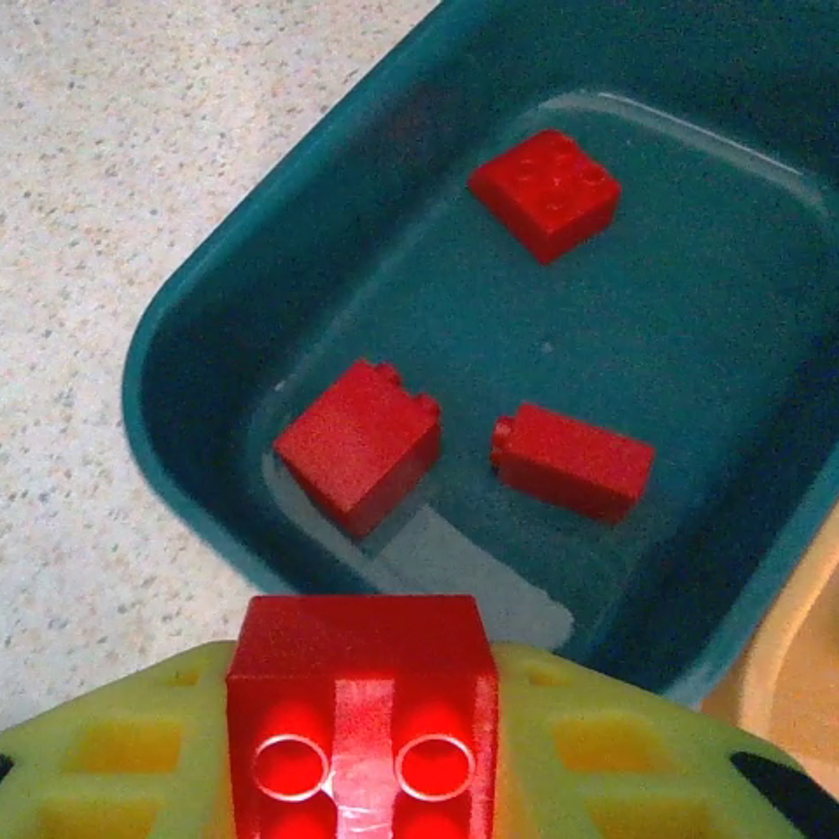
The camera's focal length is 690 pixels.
> In terms of the image's left and right, which way does the teal tray at (731, 327) go to reach the red lego at (549, 193)?
Left.
> Does the red lego at (549, 193) measure wider than 20 millimetres? True or false?
True.
> In the image, is the teal tray at (731, 327) down or up with respect to the red lego at (549, 193)?
Down.
